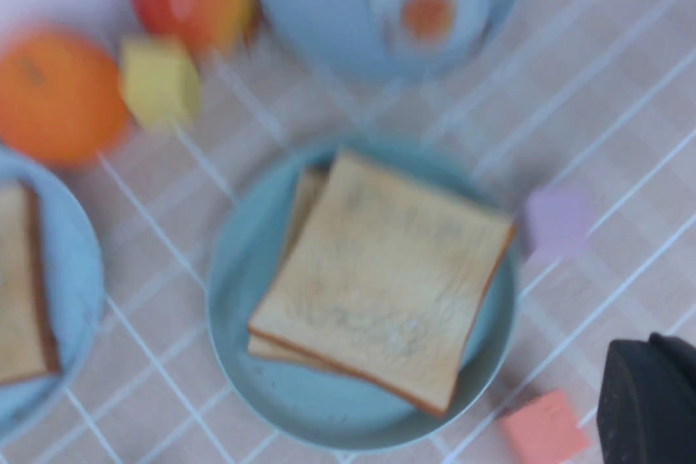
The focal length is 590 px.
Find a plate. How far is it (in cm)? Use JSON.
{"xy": [254, 365], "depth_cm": 33.3}
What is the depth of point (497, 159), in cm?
37.7
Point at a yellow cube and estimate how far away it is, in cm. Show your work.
Position in the image: (159, 83)
Opposite edges: (161, 37), (161, 131)
Size in pixels = 131 − 37 = 94 px
Real size ≈ 5.7 cm
Distance from the camera = focal length × real size ÷ size in pixels = 590 × 5.7 ÷ 94 = 35.8 cm
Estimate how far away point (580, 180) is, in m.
0.376
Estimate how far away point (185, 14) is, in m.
0.333
